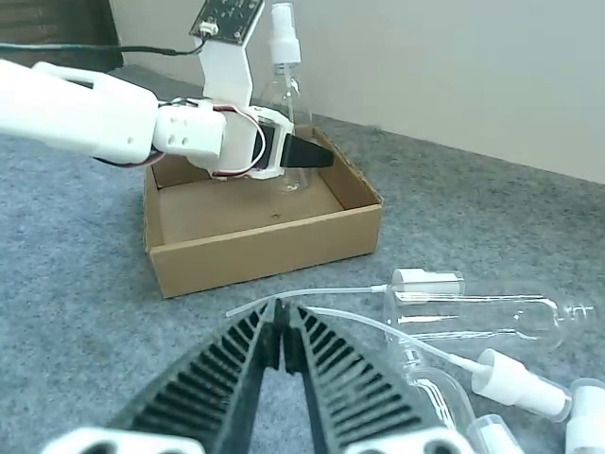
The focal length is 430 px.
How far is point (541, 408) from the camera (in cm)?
20.5
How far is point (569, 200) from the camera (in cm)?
36.9
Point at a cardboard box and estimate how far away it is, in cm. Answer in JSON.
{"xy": [271, 238], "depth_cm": 27.3}
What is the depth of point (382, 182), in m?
0.396
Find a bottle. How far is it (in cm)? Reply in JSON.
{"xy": [457, 314], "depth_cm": 26.7}
